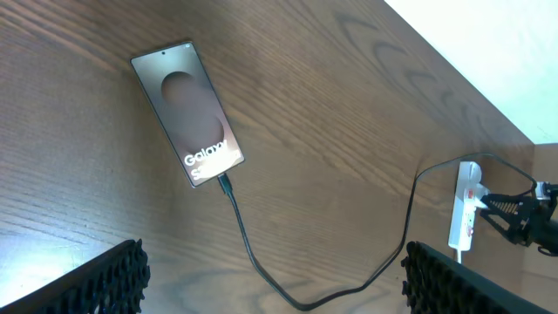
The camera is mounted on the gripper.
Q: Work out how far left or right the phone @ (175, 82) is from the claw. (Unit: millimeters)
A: 125 mm to the left
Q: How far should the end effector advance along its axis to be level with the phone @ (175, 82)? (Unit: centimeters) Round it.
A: 27 cm
